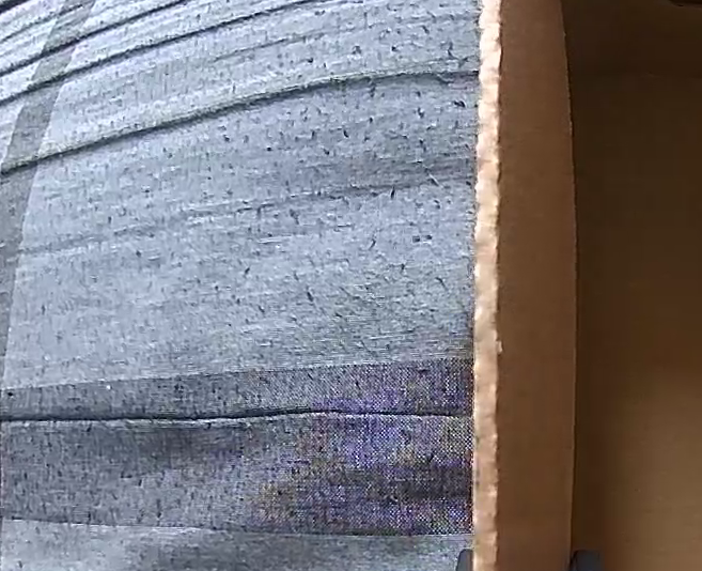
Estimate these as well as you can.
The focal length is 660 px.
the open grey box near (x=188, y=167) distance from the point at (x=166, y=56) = not in view
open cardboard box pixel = (x=525, y=306)
